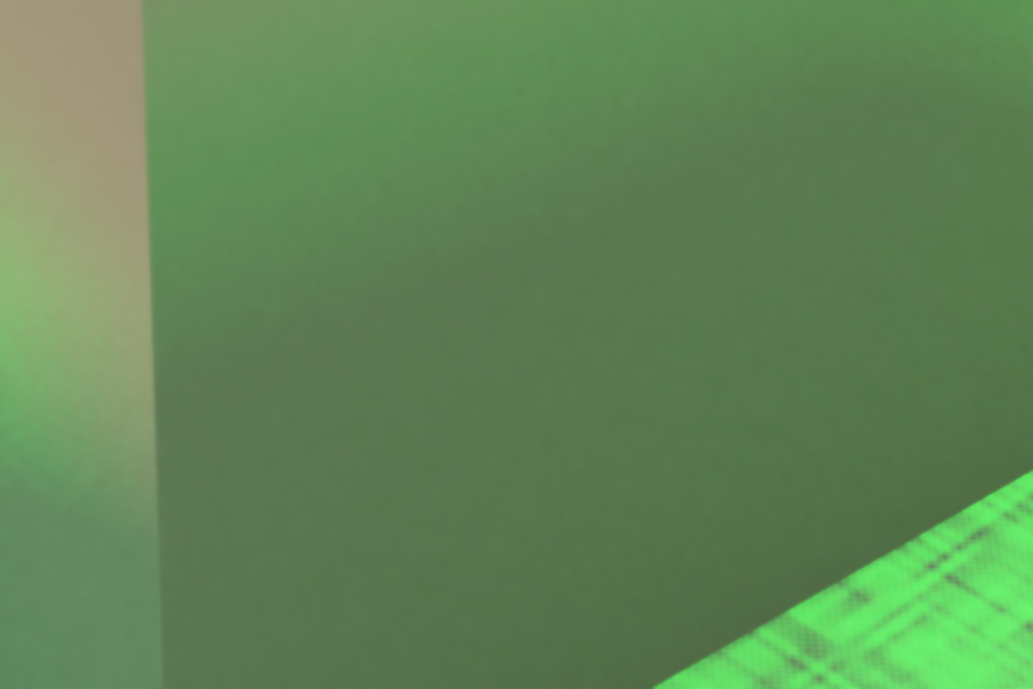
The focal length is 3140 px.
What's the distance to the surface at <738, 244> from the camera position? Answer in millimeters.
~425 mm.

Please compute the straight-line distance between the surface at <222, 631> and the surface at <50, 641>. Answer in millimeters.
~31 mm.

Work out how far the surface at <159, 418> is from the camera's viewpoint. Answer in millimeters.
~364 mm.

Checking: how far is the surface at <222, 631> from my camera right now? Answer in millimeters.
~391 mm.

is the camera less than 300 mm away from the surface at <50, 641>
No.

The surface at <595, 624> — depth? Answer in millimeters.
~447 mm.

